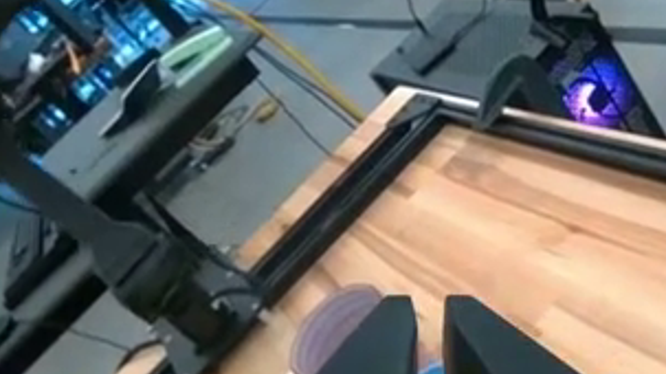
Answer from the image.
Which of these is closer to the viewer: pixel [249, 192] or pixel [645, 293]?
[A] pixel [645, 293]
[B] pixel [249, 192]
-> A
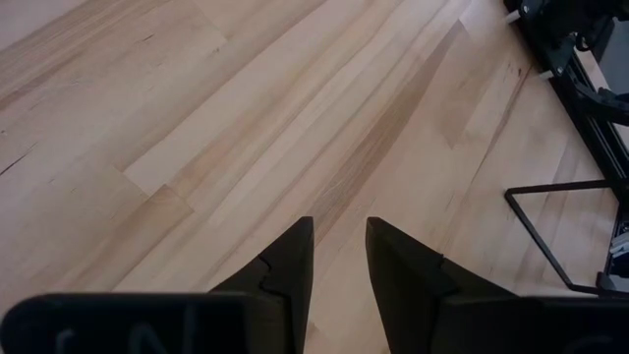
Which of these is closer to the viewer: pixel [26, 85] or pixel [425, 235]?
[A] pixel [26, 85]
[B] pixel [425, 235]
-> A
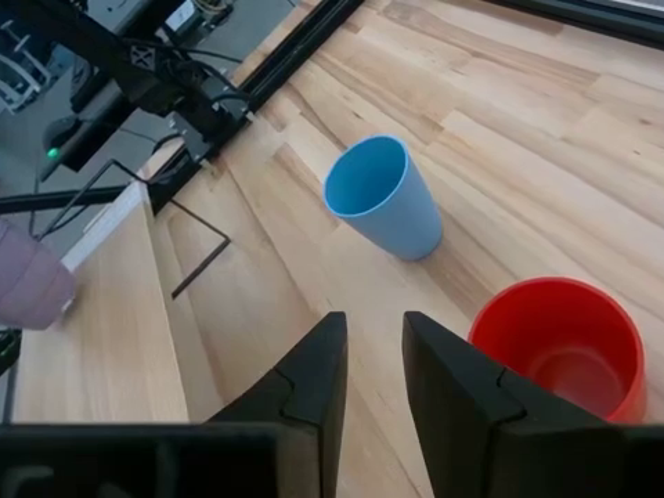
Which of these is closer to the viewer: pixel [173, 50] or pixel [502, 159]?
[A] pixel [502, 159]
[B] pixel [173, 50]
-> A
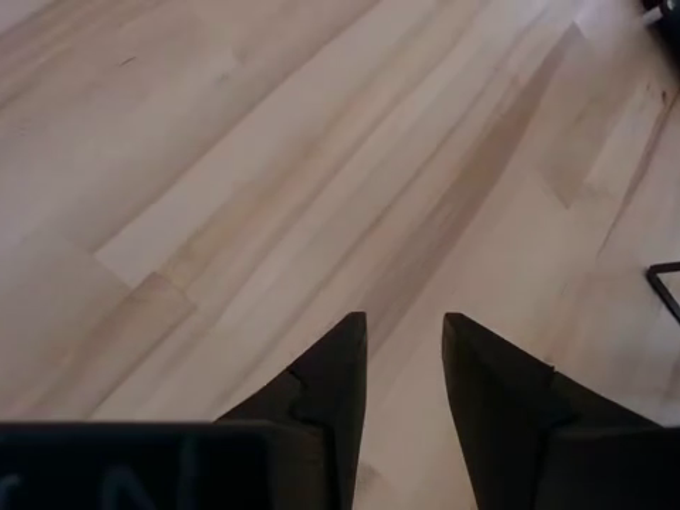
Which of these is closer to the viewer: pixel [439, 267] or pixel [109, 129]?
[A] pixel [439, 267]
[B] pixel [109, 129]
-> B
